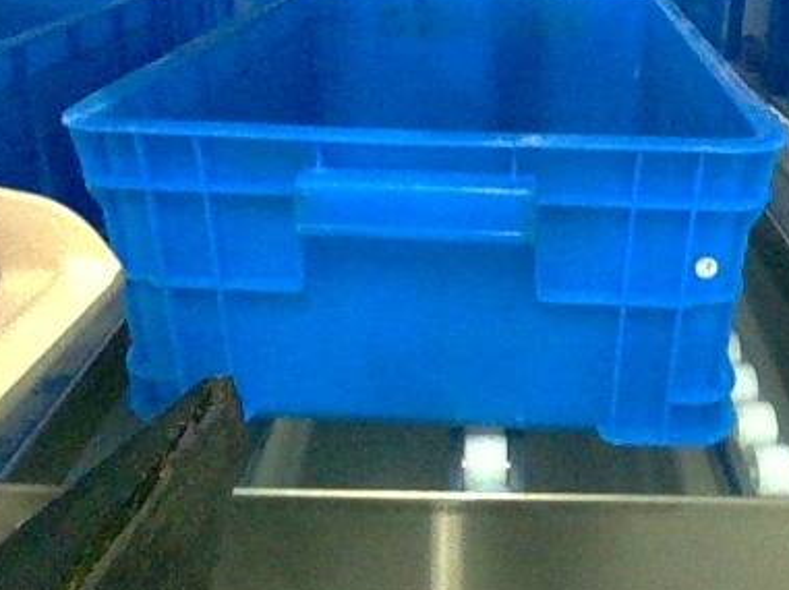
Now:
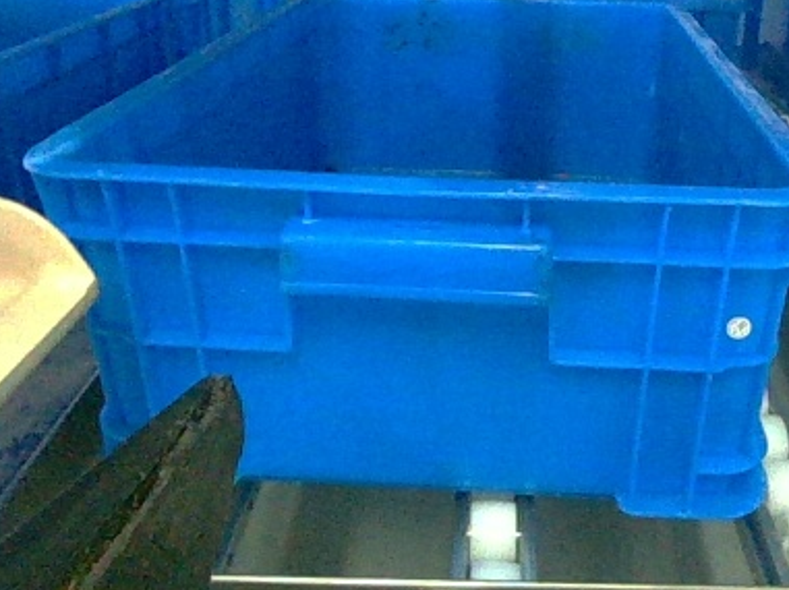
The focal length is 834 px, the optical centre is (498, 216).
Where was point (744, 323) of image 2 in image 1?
[711, 264]
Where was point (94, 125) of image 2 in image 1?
[123, 89]
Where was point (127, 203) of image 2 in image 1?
[155, 156]
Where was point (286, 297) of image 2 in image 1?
[299, 239]
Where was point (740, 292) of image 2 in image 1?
[706, 234]
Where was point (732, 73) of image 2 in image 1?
[706, 49]
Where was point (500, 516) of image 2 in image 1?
[491, 447]
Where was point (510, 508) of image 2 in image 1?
[501, 440]
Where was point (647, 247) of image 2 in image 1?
[622, 192]
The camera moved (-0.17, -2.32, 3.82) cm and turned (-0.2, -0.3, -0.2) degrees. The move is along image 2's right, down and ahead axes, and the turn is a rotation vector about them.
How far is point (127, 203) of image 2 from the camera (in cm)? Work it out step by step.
Match in image 1: (155, 156)
Lens distortion: small
Without the rotation = (155, 156) rotated by (0.2, 0.3, 0.2) degrees = (160, 152)
Parallax in y = 152 - 203 = -51 px
Pixels from centre = 152 - 216 = -64 px
Depth = (focal length · move down - pixels from centre · move ahead) / parallax = (834 · (-2.32) - (-64) · 3.82) / (-51) = (-1934.88 - (-244.48)) / (-51) = -1690.4 / (-51) = 33.1 cm
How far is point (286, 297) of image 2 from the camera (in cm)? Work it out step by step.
Match in image 1: (299, 239)
Lens distortion: small
Without the rotation = (299, 239) rotated by (0.2, 0.3, 0.2) degrees = (304, 235)
Parallax in y = 235 - 297 = -62 px
Pixels from centre = 235 - 216 = 19 px
Depth = (focal length · move down - pixels from centre · move ahead) / parallax = (834 · (-2.32) - 19 · 3.82) / (-62) = (-1934.88 - 72.58) / (-62) = -2007.46 / (-62) = 32.4 cm
